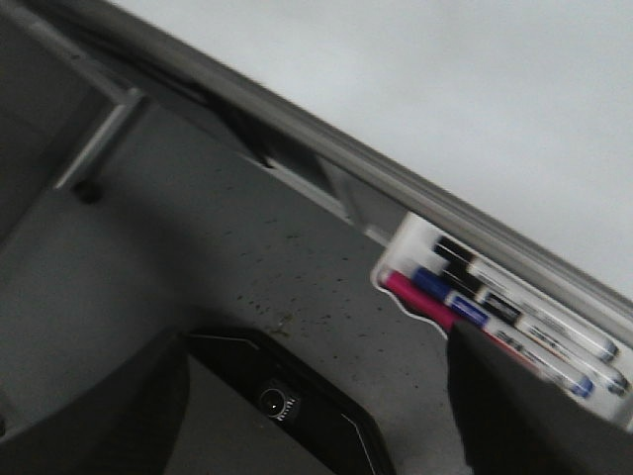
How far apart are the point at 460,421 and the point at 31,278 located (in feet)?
4.608

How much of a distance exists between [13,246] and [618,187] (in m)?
1.451

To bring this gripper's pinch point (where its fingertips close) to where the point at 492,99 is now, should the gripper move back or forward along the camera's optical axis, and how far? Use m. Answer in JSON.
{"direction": "forward", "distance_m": 0.089}

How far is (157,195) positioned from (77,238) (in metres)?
0.242

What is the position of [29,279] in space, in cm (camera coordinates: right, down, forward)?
(-75.4, 13.5, 126.5)

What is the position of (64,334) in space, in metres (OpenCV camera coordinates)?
(-0.628, 0.264, 1.200)

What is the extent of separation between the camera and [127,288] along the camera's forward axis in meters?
1.208

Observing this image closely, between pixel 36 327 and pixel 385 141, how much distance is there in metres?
1.259

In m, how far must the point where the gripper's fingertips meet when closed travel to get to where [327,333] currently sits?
0.962

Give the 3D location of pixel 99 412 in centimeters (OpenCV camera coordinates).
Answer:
(-3.4, 2.9, 7.6)

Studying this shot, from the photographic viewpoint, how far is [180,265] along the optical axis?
1190 millimetres

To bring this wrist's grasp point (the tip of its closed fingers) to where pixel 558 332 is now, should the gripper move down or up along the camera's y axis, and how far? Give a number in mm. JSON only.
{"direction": "down", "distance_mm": 45}

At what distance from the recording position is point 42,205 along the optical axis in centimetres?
131.9

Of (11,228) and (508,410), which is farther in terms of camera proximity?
(11,228)

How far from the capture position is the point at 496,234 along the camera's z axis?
235mm

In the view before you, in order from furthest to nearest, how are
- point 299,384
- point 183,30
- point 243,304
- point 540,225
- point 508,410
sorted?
point 243,304 > point 299,384 > point 183,30 > point 540,225 > point 508,410

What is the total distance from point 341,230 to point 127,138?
647mm

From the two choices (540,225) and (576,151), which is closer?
(576,151)

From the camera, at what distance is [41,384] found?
3.822 ft

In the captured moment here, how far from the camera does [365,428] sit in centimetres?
92.2

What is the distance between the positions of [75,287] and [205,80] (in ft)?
3.638

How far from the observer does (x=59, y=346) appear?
1.192 m

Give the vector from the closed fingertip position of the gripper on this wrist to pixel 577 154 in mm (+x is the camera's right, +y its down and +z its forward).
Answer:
(103, -61, 79)

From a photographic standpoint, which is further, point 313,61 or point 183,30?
point 183,30

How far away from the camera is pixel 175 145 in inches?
49.95

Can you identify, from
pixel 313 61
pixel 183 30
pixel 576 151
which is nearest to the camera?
pixel 576 151

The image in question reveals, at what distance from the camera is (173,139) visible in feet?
4.181
